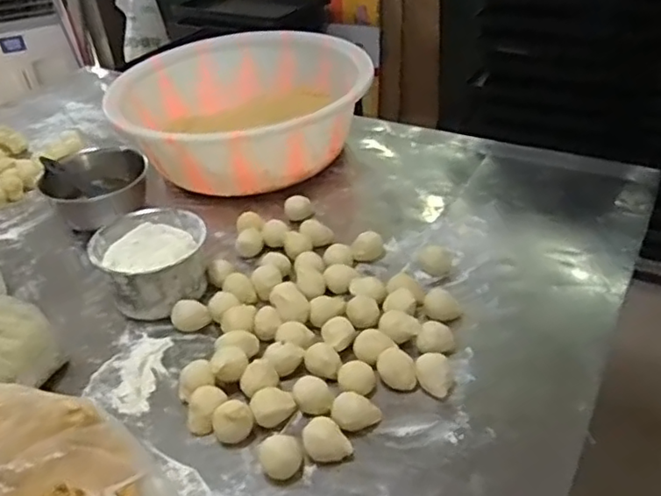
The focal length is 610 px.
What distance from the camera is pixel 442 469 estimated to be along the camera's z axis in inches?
23.90

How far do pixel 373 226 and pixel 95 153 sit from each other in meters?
0.483

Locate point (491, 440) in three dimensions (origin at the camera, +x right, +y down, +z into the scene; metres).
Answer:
(0.168, 0.201, 0.632)

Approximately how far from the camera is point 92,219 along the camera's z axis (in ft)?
3.252

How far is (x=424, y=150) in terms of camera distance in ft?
3.699

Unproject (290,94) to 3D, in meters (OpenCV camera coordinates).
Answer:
(-0.085, -0.326, 1.284)

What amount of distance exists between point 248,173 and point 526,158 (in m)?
0.479

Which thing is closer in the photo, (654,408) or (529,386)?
(529,386)

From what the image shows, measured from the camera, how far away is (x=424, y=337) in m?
0.725

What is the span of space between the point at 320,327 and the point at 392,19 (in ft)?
6.748

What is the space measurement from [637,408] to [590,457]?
178 millimetres

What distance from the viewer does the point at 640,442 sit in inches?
61.00

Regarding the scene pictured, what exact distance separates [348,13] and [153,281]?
205.7 centimetres

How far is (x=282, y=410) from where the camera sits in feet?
2.171

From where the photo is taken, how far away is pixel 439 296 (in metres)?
0.783

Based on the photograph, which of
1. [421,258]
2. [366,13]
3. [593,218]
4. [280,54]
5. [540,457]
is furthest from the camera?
[366,13]

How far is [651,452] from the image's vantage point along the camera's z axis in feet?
5.034

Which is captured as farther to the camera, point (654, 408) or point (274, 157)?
point (654, 408)

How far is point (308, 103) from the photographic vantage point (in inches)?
50.23

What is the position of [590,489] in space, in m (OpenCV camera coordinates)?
(0.672, 0.625, 1.566)

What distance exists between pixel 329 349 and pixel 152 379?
0.216 meters

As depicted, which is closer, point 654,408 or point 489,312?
point 489,312

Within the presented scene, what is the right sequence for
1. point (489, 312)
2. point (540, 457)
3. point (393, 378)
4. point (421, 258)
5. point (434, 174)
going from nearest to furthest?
1. point (540, 457)
2. point (393, 378)
3. point (489, 312)
4. point (421, 258)
5. point (434, 174)
